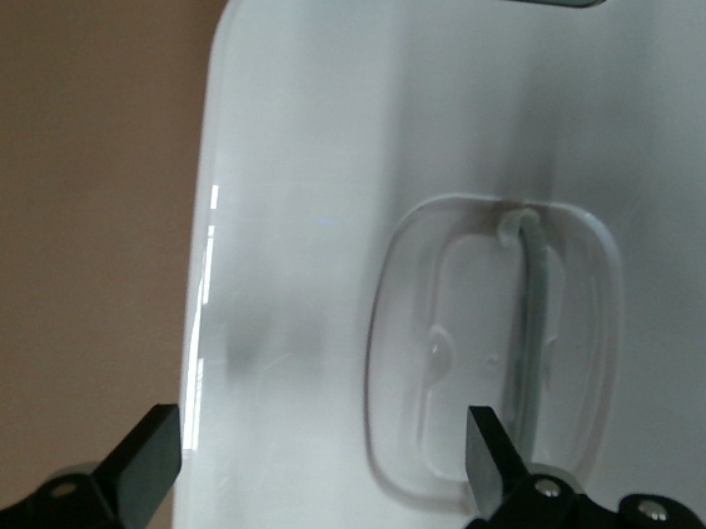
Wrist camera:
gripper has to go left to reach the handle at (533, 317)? no
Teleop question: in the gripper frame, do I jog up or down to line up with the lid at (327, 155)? up
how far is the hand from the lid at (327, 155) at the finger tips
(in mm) 95 mm
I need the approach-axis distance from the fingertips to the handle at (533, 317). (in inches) 1.4 in
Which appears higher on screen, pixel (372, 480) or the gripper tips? the gripper tips
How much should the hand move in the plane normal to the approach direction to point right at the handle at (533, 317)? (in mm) right by 83 mm, then up by 26 mm
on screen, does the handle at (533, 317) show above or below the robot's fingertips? above
